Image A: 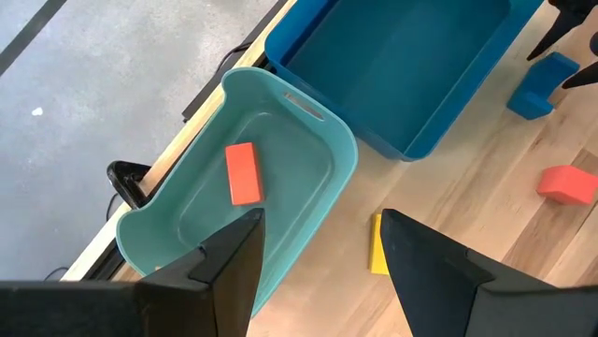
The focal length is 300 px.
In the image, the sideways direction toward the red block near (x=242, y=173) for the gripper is left.
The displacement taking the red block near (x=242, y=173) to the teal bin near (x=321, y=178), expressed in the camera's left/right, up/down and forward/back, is 8 centimeters right, 1 centimeter down and 2 centimeters forward.
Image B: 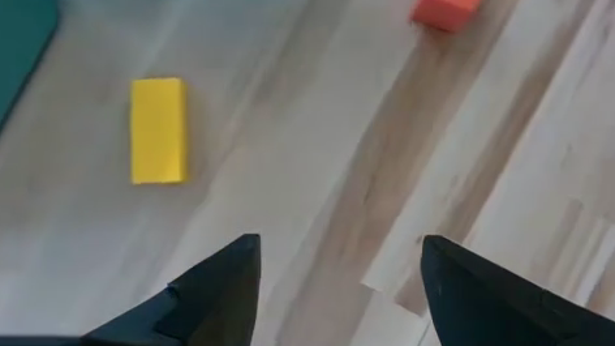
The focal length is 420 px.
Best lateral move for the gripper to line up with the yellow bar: left.
